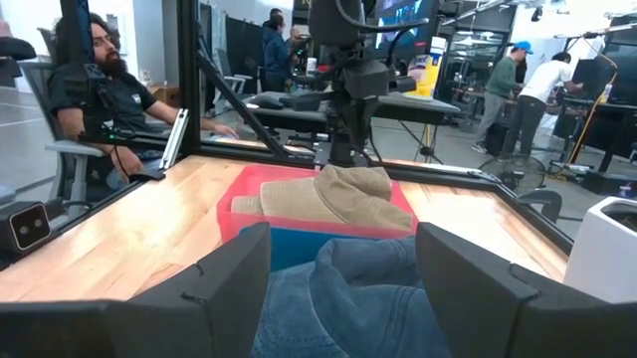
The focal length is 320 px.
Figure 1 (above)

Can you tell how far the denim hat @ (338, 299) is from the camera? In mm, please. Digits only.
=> 235
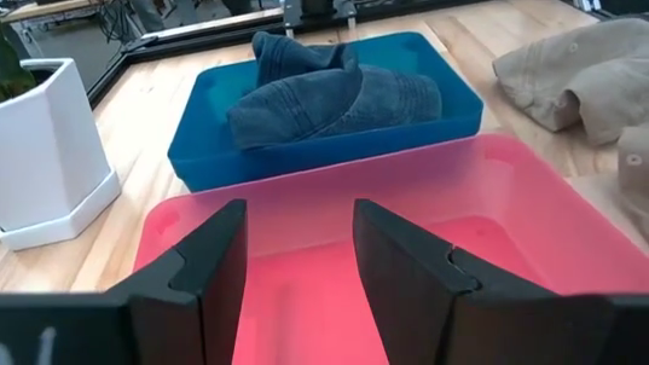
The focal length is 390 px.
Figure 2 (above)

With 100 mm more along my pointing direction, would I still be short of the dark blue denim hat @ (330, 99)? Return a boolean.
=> true
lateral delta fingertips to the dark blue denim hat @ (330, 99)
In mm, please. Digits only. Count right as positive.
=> 41
